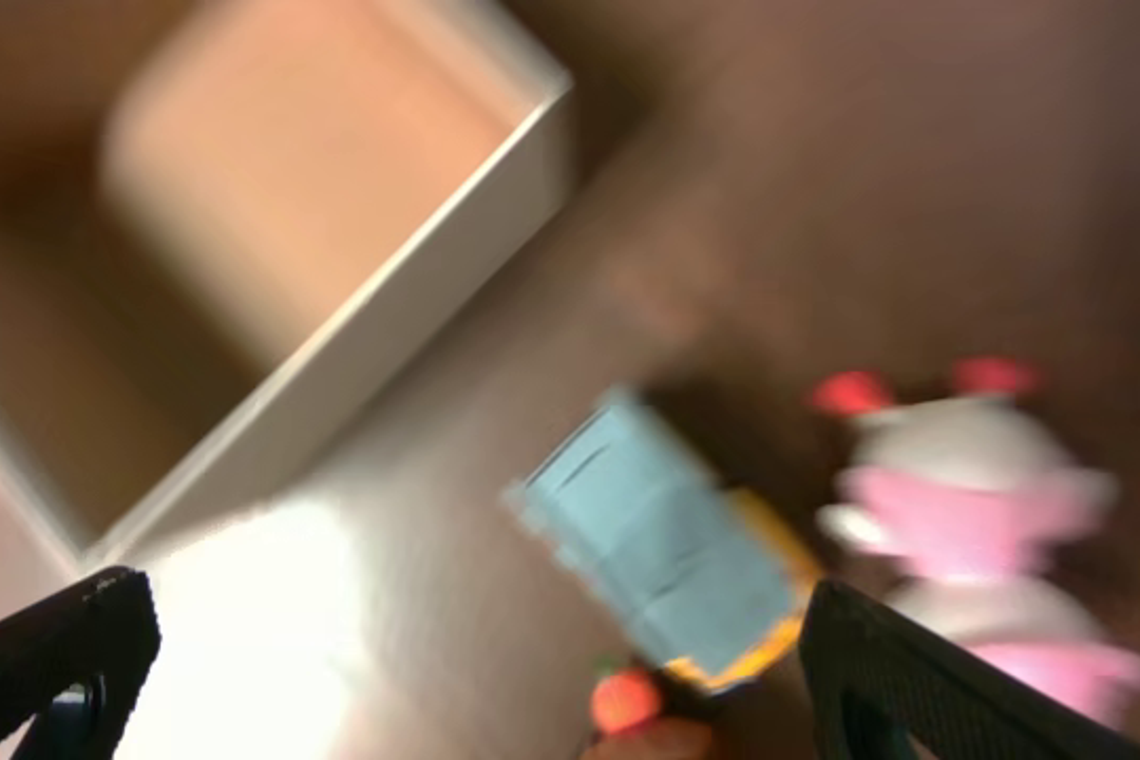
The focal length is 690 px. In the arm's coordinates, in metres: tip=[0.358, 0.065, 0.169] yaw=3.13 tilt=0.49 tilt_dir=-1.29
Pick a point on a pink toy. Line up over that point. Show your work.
Pink toy: at (970, 492)
Going straight down, the gripper lands at: (528, 506)
Gap right in the picture ~ 0.133 m
Gap up in the picture ~ 0.006 m
Picture right, in the arm's axes = (cos(yaw), sin(yaw)) = (cos(3.13), sin(3.13)) = (-1.000, 0.012)
Picture up, in the arm's axes = (-sin(yaw), cos(yaw)) = (-0.012, -1.000)
Move = gap right * picture right + gap up * picture up = 0.133 * (-1.000, 0.012) + 0.006 * (-0.012, -1.000) = (-0.133, -0.004) m
New position = tip + move = (0.358, 0.065) + (-0.133, -0.004) = (0.225, 0.061) m
Length of the move = sqrt((-0.133)**2 + (-0.004)**2) = 0.133 m
Lined up to begin with (within 0.02 m)? 0.133 >= 0.02, so no
